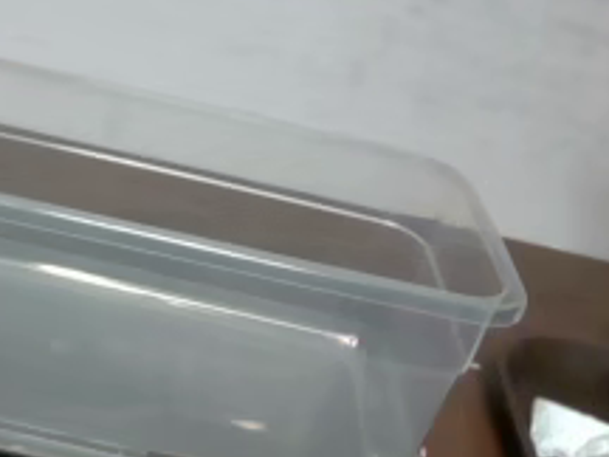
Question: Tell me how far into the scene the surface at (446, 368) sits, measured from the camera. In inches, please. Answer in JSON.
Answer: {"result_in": 13.1}

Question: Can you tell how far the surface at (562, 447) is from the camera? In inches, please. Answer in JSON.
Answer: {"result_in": 16.6}

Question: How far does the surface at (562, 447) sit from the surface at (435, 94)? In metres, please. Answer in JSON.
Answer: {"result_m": 0.261}

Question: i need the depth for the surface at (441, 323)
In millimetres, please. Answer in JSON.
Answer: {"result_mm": 321}

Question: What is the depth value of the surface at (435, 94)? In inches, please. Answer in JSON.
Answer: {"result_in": 23.9}

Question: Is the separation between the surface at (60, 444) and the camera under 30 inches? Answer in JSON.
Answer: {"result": true}

